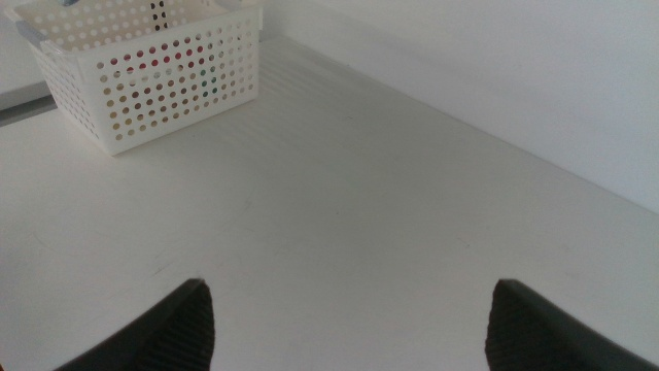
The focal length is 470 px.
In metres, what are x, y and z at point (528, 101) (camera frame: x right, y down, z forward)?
(0.253, -0.107, 0.595)

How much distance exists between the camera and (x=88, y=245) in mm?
473

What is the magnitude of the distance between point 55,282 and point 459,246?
396 mm

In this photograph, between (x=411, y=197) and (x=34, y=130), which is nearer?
(x=411, y=197)

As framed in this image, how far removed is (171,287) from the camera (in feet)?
1.44

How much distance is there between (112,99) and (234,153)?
0.15 meters

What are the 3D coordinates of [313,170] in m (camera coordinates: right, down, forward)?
(-0.020, -0.019, 0.580)

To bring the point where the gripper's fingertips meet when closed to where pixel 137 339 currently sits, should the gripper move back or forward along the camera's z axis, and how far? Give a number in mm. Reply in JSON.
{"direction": "back", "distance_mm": 34}

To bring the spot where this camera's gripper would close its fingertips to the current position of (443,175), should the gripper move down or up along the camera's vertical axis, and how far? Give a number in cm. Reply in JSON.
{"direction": "up", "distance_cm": 4.4}

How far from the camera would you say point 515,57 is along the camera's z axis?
1.904ft

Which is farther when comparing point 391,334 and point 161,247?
point 161,247

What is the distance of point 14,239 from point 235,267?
229 millimetres

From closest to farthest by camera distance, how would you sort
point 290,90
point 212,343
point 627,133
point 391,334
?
point 212,343 → point 391,334 → point 627,133 → point 290,90

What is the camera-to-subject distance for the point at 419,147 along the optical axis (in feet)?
2.06

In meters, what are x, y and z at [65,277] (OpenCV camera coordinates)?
(-0.249, 0.087, 0.441)

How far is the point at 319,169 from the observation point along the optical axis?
1.910 ft

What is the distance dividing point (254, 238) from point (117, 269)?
0.437 feet

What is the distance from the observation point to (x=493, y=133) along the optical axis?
654 mm

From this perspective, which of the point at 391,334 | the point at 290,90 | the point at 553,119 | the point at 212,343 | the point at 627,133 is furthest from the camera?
the point at 290,90

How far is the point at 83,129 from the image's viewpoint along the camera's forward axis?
59.8cm

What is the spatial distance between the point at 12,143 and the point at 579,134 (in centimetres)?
71.3

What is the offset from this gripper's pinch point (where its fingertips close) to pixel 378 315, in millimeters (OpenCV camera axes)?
(37, 86, 302)

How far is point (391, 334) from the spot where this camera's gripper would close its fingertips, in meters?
0.31

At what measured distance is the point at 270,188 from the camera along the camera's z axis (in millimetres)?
551

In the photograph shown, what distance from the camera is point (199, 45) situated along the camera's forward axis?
23.00 inches

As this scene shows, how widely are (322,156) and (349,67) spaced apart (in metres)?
0.26

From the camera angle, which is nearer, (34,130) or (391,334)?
(391,334)
